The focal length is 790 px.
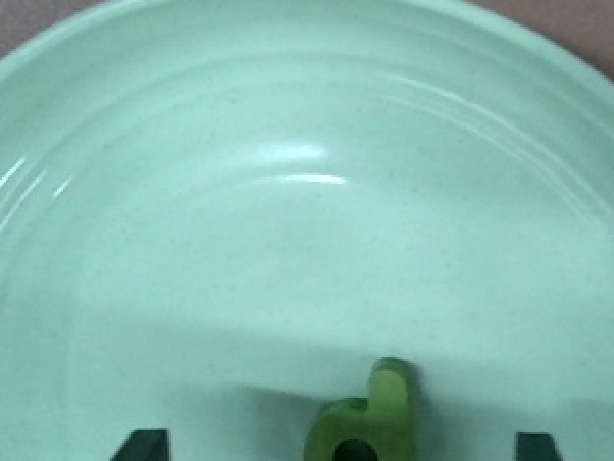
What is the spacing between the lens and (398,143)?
16.4 cm

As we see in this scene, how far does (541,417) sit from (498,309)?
26 millimetres

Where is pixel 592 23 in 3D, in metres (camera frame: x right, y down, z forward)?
(0.059, -0.043, 0.157)

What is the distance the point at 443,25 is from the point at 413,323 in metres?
0.07

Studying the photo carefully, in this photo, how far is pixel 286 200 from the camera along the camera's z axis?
17.3 centimetres

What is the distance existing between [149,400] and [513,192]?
9.6 cm

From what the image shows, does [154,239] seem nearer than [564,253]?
No

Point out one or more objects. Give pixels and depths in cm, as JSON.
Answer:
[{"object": "green plate", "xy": [139, 166], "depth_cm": 17.6}]

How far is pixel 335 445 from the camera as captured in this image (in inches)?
6.77

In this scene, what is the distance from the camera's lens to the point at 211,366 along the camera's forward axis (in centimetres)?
18.4

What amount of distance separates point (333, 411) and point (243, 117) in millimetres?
66

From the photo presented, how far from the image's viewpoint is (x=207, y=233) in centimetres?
17.8

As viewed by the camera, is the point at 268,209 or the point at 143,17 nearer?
the point at 143,17

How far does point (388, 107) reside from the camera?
0.530 feet

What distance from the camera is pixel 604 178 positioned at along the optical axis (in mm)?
148

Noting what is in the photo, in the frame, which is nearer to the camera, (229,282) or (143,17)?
(143,17)

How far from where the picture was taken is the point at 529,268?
16.3cm

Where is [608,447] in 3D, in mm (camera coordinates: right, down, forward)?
(65, 47, 167)
